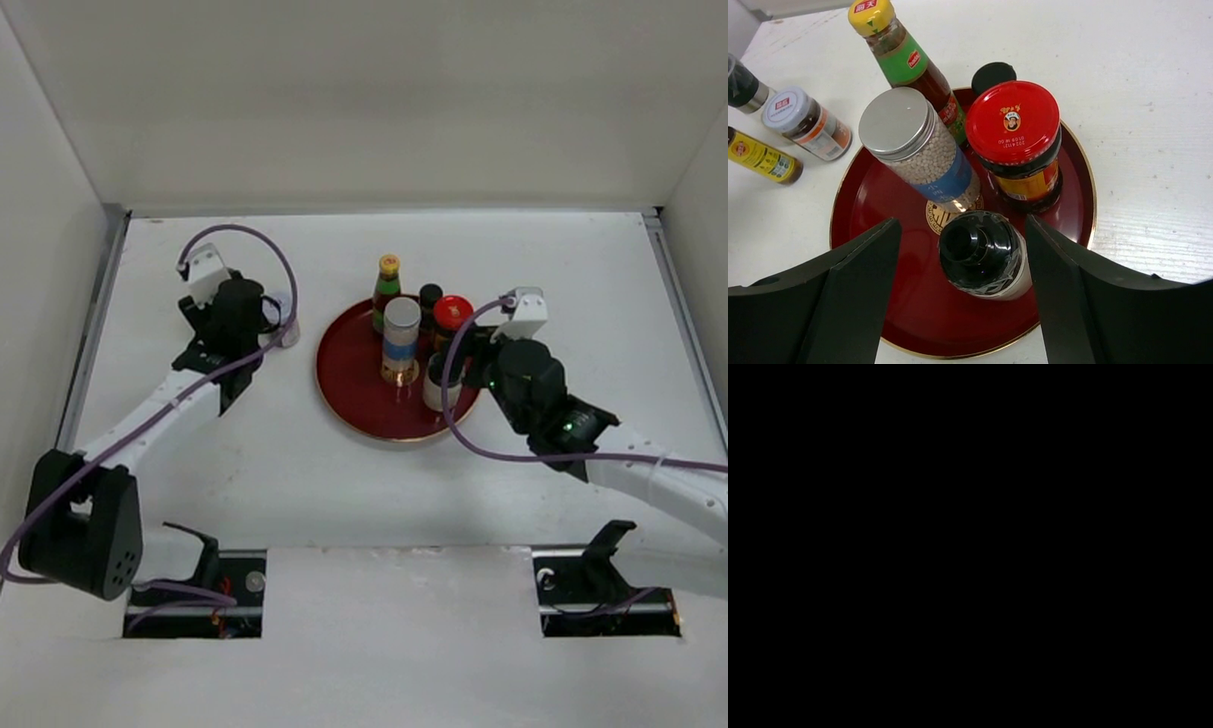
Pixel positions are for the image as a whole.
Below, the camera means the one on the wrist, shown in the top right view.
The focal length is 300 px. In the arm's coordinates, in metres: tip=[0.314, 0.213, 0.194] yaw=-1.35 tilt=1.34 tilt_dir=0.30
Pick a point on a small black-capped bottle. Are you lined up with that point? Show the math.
Small black-capped bottle: pixel (993, 76)
Spot straight below the gripper: (978, 238)
Gap right in the picture ≈ 0.009 m
Gap up in the picture ≈ 0.153 m
Picture right, in the arm's axes = (cos(yaw), sin(yaw)) = (cos(-1.35), sin(-1.35)) = (0.219, -0.976)
Picture up, in the arm's axes = (-sin(yaw), cos(yaw)) = (0.976, 0.219)
Move = gap right × picture right + gap up × picture up = 0.009 × (0.219, -0.976) + 0.153 × (0.976, 0.219) = (0.151, 0.025) m
New position = tip + move = (0.314, 0.213) + (0.151, 0.025) = (0.465, 0.238) m
Distance to move = √(0.151² + 0.025²) = 0.153 m
Lined up (within 0.02 m)? 0.153 ≥ 0.02, so no
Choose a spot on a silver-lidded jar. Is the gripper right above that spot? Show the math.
Silver-lidded jar: pixel (918, 148)
Spot straight below the gripper: (978, 238)
Gap right in the picture ≈ -0.043 m
Gap up in the picture ≈ 0.069 m
Picture right, in the arm's axes = (cos(yaw), sin(yaw)) = (cos(-1.35), sin(-1.35)) = (0.219, -0.976)
Picture up, in the arm's axes = (-sin(yaw), cos(yaw)) = (0.976, 0.219)
Move = gap right × picture right + gap up × picture up = -0.043 × (0.219, -0.976) + 0.069 × (0.976, 0.219) = (0.058, 0.057) m
New position = tip + move = (0.314, 0.213) + (0.058, 0.057) = (0.372, 0.270) m
Distance to move = √(0.058² + 0.057²) = 0.081 m
Lined up (within 0.02 m)? 0.081 ≥ 0.02, so no
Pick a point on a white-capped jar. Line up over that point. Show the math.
White-capped jar: pixel (804, 122)
Spot straight below the gripper: (978, 238)
Gap right in the picture ≈ -0.233 m
Gap up in the picture ≈ 0.179 m
Picture right, in the arm's axes = (cos(yaw), sin(yaw)) = (cos(-1.35), sin(-1.35)) = (0.219, -0.976)
Picture up, in the arm's axes = (-sin(yaw), cos(yaw)) = (0.976, 0.219)
Move = gap right × picture right + gap up × picture up = -0.233 × (0.219, -0.976) + 0.179 × (0.976, 0.219) = (0.124, 0.267) m
New position = tip + move = (0.314, 0.213) + (0.124, 0.267) = (0.438, 0.480) m
Distance to move = √(0.124² + 0.267²) = 0.294 m
Already lined up (within 0.02 m)? 0.294 ≥ 0.02, so no
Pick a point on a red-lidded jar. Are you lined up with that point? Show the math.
Red-lidded jar: pixel (1024, 139)
Spot straight below the gripper: (978, 238)
Gap right in the picture ≈ 0.032 m
Gap up in the picture ≈ 0.064 m
Picture right, in the arm's axes = (cos(yaw), sin(yaw)) = (cos(-1.35), sin(-1.35)) = (0.219, -0.976)
Picture up, in the arm's axes = (-sin(yaw), cos(yaw)) = (0.976, 0.219)
Move = gap right × picture right + gap up × picture up = 0.032 × (0.219, -0.976) + 0.064 × (0.976, 0.219) = (0.069, -0.017) m
New position = tip + move = (0.314, 0.213) + (0.069, -0.017) = (0.383, 0.196) m
Distance to move = √(0.069² + (-0.017)²) = 0.071 m
Lined up (within 0.02 m)? 0.071 ≥ 0.02, so no
